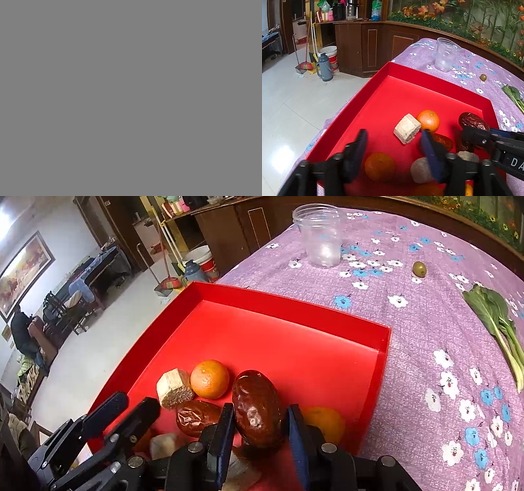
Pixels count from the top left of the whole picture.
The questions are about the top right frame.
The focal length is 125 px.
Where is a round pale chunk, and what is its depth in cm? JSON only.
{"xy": [420, 170], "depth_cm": 10.7}
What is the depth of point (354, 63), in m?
1.482
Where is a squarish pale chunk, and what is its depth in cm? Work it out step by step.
Location: (407, 128)
Endpoints: (398, 138), (416, 119)
Apparent size = √((416 - 398)² + (138 - 119)²) = 26 px
Physical size ≈ 3.2 cm
Depth = focal length · physical size / apparent size = 125 · 3.2 / 26 = 15.4 cm
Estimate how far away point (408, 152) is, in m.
0.147
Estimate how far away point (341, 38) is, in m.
1.311
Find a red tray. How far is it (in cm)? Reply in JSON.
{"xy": [375, 88], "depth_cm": 21.7}
